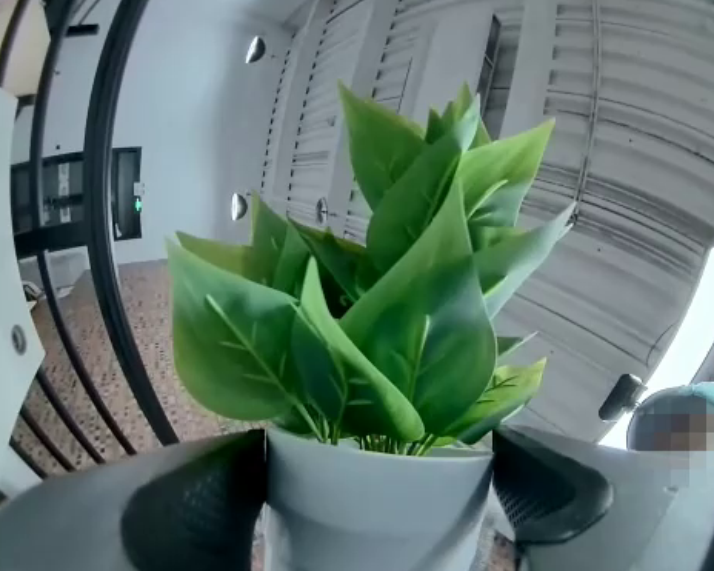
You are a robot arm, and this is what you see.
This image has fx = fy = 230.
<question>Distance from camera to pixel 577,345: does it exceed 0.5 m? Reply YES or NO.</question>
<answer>YES</answer>
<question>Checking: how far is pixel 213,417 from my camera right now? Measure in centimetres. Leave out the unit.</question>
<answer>162.3</answer>
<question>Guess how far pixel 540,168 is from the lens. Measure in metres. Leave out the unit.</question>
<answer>1.260</answer>
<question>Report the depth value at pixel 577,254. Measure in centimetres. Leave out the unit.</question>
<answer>112.3</answer>
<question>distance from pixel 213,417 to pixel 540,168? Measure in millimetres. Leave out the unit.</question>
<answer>3160</answer>
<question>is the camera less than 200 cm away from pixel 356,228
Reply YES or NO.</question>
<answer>NO</answer>
